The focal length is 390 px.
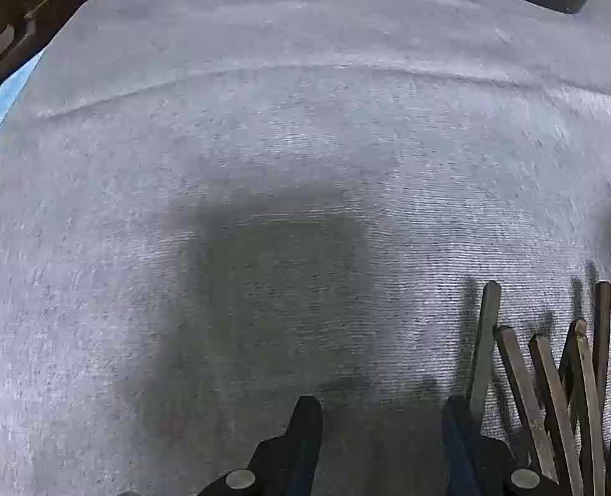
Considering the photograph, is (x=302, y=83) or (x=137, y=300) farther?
(x=302, y=83)

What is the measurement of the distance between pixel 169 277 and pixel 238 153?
69 millimetres

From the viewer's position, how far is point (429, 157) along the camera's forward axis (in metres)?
0.180

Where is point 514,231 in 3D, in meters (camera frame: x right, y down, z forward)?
(0.095, -0.010, 0.159)

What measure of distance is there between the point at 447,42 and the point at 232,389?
25.6 centimetres

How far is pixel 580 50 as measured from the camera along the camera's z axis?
0.251m

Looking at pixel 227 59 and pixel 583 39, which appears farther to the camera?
pixel 583 39

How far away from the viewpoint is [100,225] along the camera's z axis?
170mm

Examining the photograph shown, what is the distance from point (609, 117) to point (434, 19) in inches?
5.94

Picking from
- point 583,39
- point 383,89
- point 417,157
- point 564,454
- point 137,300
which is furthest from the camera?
point 583,39

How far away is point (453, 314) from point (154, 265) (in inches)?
4.98

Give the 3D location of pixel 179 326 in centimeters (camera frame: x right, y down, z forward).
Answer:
(-5.1, 2.9, 14.5)

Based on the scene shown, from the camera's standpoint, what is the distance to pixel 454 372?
0.131 meters

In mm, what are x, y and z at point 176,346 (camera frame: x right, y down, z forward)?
(-52, 36, 142)

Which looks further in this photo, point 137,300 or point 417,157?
point 417,157

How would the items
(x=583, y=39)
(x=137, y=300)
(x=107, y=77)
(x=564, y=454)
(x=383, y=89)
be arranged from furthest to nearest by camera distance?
(x=583, y=39)
(x=107, y=77)
(x=383, y=89)
(x=137, y=300)
(x=564, y=454)

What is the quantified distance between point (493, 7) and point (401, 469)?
369 mm

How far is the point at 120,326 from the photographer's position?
146 millimetres

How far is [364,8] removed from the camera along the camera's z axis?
258 mm

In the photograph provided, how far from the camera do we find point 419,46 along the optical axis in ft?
0.758

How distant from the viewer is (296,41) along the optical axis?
234mm

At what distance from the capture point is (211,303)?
14.9cm

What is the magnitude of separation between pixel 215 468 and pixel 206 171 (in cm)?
13.0
